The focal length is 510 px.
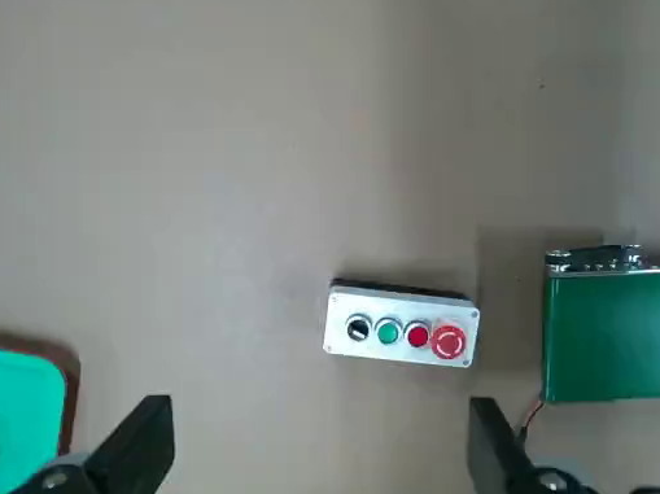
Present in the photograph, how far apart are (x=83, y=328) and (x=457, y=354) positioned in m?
0.457

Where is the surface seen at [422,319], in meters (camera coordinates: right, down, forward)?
(0.103, 0.081, 0.558)

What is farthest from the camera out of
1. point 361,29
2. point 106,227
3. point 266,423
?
point 266,423

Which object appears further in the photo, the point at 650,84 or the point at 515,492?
the point at 650,84

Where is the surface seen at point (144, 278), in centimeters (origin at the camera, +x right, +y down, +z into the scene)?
(-22.7, 3.8, 62.7)

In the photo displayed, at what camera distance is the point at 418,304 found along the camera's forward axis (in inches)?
21.99

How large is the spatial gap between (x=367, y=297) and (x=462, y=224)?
0.503ft

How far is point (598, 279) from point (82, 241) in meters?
0.609

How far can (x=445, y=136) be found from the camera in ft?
1.933

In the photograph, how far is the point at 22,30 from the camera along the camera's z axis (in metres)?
0.577

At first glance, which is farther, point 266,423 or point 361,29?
point 266,423

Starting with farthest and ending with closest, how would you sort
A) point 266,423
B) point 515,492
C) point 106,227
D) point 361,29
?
1. point 266,423
2. point 106,227
3. point 361,29
4. point 515,492

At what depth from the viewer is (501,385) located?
0.644m

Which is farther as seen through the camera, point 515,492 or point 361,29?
point 361,29

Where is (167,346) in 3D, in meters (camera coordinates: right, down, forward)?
(-0.204, 0.126, 0.643)

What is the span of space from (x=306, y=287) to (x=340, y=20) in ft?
1.036

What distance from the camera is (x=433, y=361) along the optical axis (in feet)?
1.844

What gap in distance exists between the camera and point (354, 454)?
66.5 cm

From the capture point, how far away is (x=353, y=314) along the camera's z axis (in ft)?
1.834

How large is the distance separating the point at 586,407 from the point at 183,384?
1.728 feet

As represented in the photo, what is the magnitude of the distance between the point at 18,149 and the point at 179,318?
27.3cm

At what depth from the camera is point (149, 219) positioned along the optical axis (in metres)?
0.614

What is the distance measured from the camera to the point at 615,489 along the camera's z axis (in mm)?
668
